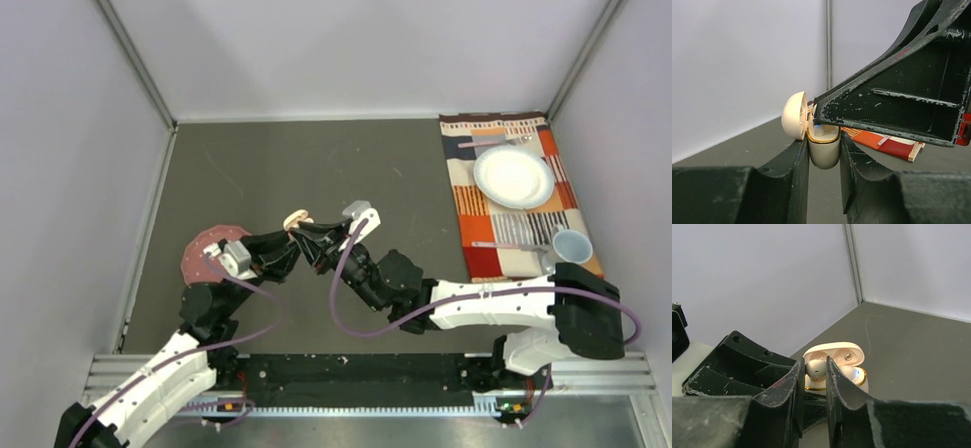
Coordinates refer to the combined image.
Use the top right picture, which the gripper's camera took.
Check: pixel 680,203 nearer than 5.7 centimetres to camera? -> yes
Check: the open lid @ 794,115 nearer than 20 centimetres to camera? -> yes
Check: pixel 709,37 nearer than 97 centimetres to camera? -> yes
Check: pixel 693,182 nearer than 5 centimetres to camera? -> yes
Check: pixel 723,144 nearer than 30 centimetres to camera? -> no
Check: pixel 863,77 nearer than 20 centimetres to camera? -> yes
